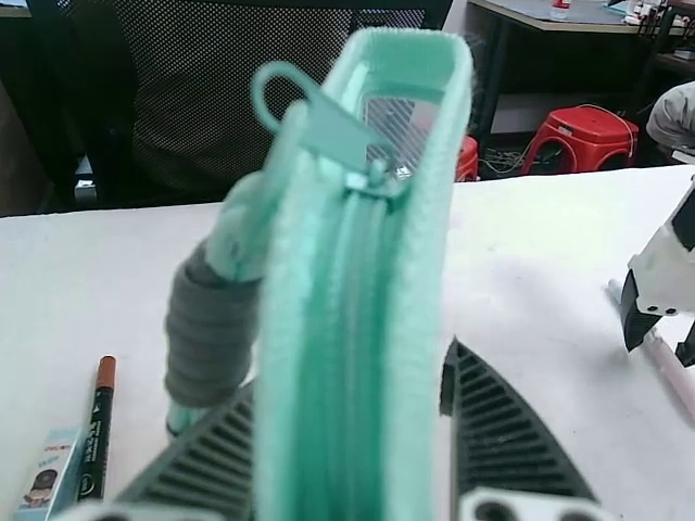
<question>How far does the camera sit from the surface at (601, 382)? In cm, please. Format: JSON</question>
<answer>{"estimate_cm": 32.7}</answer>
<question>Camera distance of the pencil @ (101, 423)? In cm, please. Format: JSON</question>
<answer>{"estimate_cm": 26.5}</answer>
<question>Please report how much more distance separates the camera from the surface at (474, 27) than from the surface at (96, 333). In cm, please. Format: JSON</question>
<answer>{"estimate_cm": 171.2}</answer>
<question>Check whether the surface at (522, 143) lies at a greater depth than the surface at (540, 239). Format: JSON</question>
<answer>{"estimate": true}</answer>
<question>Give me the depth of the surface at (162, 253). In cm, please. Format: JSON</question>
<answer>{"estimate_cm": 41.1}</answer>
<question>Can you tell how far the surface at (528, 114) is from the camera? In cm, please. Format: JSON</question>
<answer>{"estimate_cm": 207.2}</answer>
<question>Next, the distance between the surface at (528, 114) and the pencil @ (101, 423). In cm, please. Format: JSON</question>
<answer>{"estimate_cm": 213.6}</answer>
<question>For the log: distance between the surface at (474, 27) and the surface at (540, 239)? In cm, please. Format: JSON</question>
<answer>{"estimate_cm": 187.1}</answer>
